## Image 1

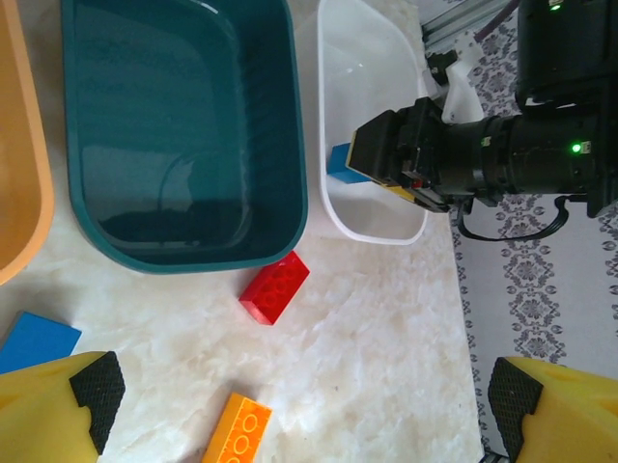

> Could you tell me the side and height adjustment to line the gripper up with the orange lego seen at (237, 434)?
left by 0.052 meters, down by 0.193 meters
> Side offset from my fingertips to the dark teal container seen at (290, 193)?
left by 0.013 meters
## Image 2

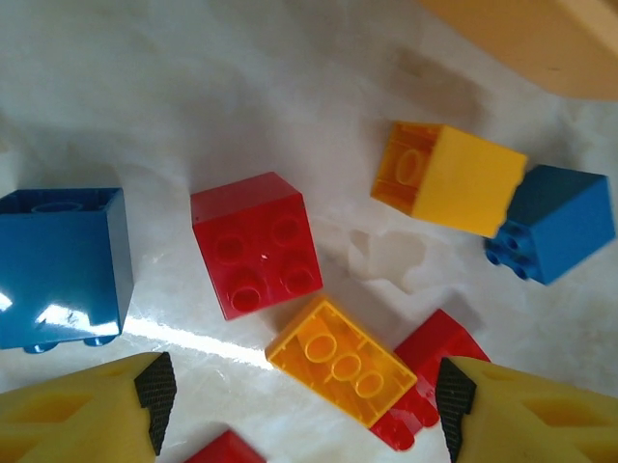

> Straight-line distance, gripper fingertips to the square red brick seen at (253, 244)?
0.037 meters
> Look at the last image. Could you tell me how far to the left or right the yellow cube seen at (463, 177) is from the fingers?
right by 0.053 meters
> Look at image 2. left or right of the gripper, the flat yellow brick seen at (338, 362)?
right
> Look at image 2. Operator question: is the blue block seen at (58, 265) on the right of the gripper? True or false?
false
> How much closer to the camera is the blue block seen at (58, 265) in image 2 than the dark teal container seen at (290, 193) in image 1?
0.206 meters
